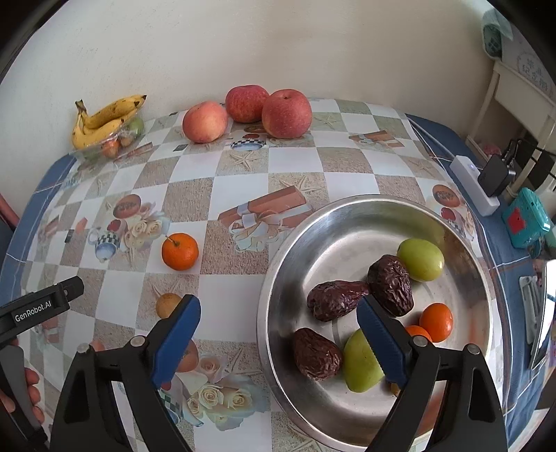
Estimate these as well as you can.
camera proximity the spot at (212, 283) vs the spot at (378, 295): The spot at (378, 295).
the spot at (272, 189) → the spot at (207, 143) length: 6 inches.
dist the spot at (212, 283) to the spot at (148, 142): 13 inches.
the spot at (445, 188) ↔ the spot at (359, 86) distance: 11 inches.
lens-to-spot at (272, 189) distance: 9 inches.
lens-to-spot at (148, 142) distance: 13 inches.
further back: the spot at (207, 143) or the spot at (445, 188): The spot at (207, 143).
